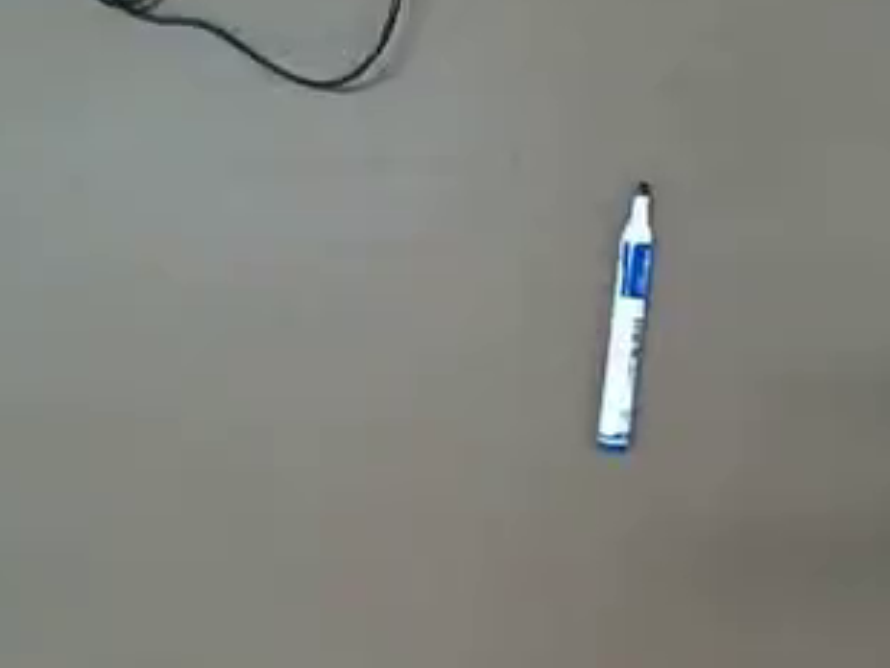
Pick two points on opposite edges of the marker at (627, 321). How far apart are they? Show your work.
Real size ≈ 13.8 cm
Edges: (612, 450), (644, 181)
Apparent size = √((644 − 612)² + (450 − 181)²) = 271 px
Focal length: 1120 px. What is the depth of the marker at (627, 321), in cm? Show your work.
Depth = focal length × real size / apparent size = 1120 × 13.8 / 271 = 57.0 cm
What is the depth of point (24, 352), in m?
0.599
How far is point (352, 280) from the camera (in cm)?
58.4
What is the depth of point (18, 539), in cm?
61.5
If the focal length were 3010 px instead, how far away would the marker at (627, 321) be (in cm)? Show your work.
Depth = focal length × real size / apparent size = 3010 × 13.8 / 271 = 153.3 cm
